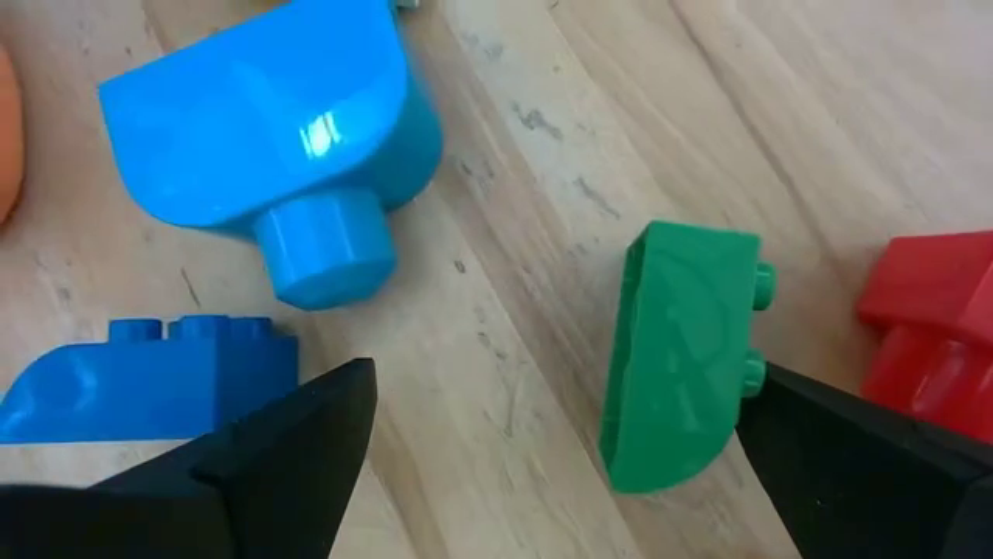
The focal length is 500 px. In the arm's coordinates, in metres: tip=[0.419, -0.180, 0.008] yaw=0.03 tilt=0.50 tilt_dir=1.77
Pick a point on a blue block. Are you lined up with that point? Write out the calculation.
Blue block: pixel (143, 387)
Where the gripper would land: (547, 371)
Offset right in the picture ≈ -0.077 m
Offset up in the picture ≈ -0.003 m
Picture right, in the arm's axes = (cos(yaw), sin(yaw)) = (cos(0.03), sin(0.03)) = (1.000, 0.030)
Picture up, in the arm's axes = (-sin(yaw), cos(yaw)) = (-0.030, 1.000)
Move = offset right · picture right + offset up · picture up = -0.077 · (1.000, 0.030) + (-0.003) · (-0.030, 1.000) = (-0.077, -0.005) m
New position = tip + move = (0.419, -0.180) + (-0.077, -0.005) = (0.342, -0.185) m
Distance to move = √((-0.077)² + (-0.005)²) = 0.077 m
Lined up (within 0.02 m)? 0.077 ≥ 0.02, so no
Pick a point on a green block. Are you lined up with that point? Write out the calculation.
Green block: pixel (688, 367)
Where the gripper would land: (547, 371)
Offset right in the picture ≈ 0.023 m
Offset up in the picture ≈ 0.001 m
Picture right, in the arm's axes = (cos(yaw), sin(yaw)) = (cos(0.03), sin(0.03)) = (1.000, 0.030)
Picture up, in the arm's axes = (-sin(yaw), cos(yaw)) = (-0.030, 1.000)
Move = offset right · picture right + offset up · picture up = 0.023 · (1.000, 0.030) + 0.001 · (-0.030, 1.000) = (0.023, 0.002) m
New position = tip + move = (0.419, -0.180) + (0.023, 0.002) = (0.442, -0.178) m
Distance to move = √(0.023² + 0.002²) = 0.023 m
Lined up (within 0.02 m)? 0.023 ≥ 0.02, so no
